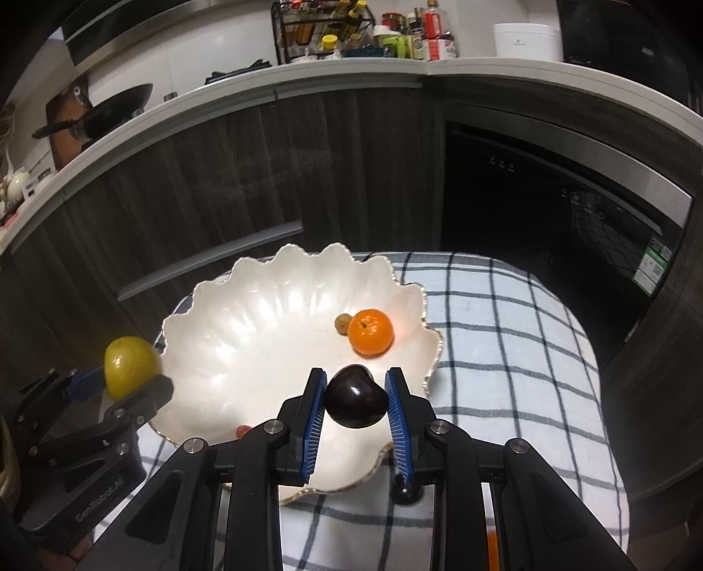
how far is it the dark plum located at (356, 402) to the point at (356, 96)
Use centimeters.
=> 64.1 centimeters
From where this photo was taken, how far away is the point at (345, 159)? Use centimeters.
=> 58.7 centimeters
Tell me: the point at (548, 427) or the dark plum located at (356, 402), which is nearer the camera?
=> The dark plum located at (356, 402)
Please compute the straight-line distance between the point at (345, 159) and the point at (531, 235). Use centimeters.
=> 45.6 centimeters
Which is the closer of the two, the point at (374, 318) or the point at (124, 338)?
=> The point at (124, 338)
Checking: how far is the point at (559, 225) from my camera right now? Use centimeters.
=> 37.6 centimeters
